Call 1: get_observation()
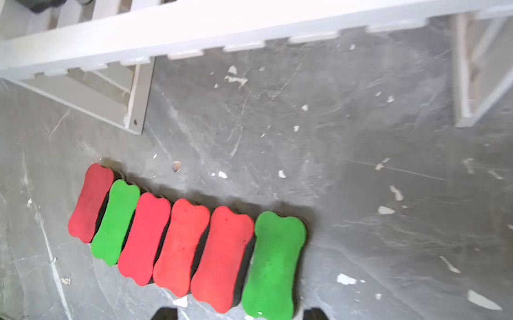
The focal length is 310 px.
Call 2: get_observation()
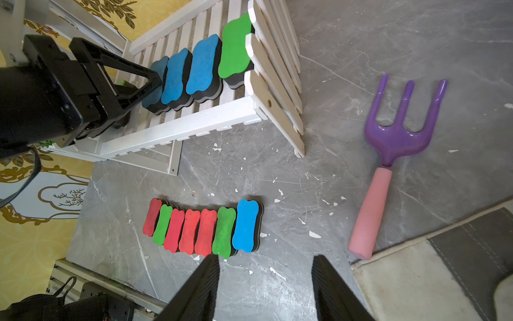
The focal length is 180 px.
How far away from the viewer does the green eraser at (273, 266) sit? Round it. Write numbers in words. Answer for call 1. Nine inches
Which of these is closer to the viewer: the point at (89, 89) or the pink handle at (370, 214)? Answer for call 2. The point at (89, 89)
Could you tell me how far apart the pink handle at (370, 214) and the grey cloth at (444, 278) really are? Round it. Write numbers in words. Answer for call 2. Three inches
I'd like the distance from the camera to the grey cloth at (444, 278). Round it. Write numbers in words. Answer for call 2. Seven inches
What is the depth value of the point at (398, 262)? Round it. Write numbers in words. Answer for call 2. Eight inches
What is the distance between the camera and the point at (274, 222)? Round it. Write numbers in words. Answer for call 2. Eleven inches
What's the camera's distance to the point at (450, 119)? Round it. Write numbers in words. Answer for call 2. Nine inches
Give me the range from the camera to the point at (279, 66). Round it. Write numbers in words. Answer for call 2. Eight inches
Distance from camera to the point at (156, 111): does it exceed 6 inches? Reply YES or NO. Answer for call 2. YES
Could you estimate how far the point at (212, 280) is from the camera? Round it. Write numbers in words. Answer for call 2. Three inches
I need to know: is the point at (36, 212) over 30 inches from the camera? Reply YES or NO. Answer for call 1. NO
